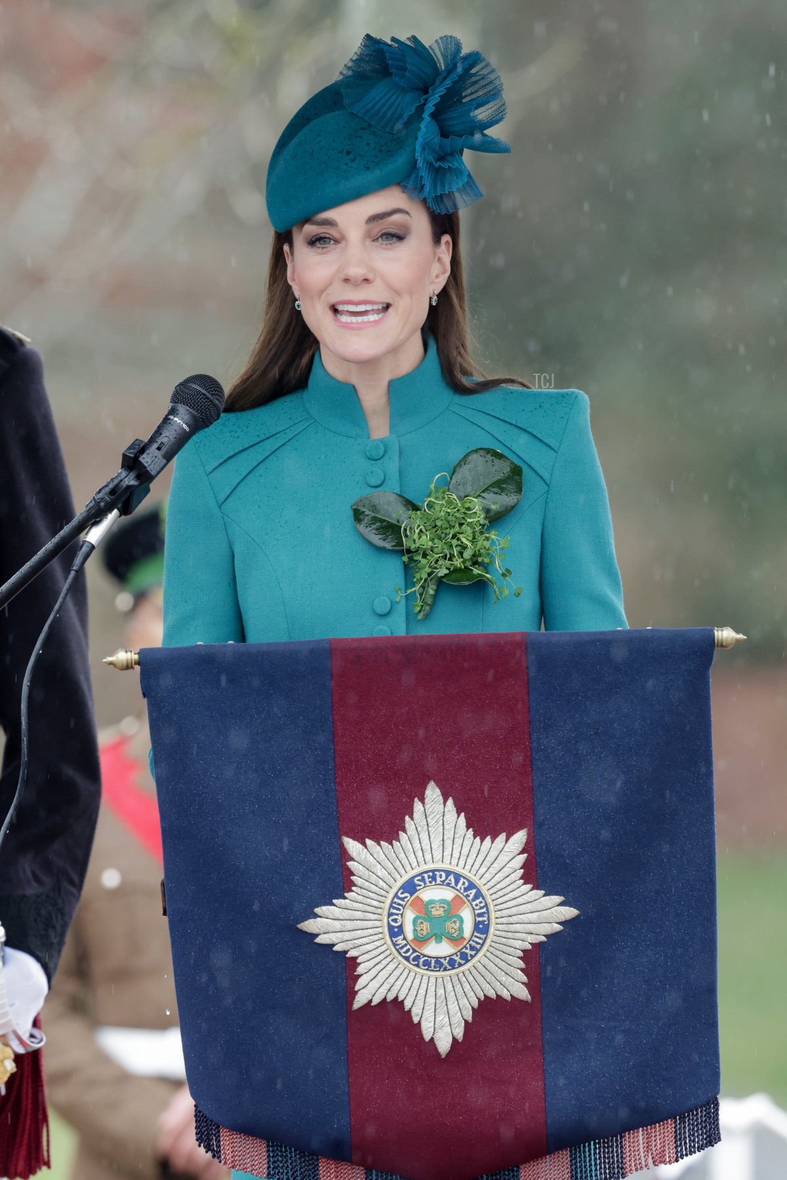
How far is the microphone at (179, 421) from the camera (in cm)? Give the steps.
Opposite edges: (217, 381), (129, 469)
True size across the view ≈ 9.3 cm
Size in the image = sqrt((217 - 129)^2 + (469 - 381)^2) = 124 px
Focal length ≈ 12940 px
Depth = focal length * true size / size in the image = 12940 * 9.3 / 124 = 970.5 cm
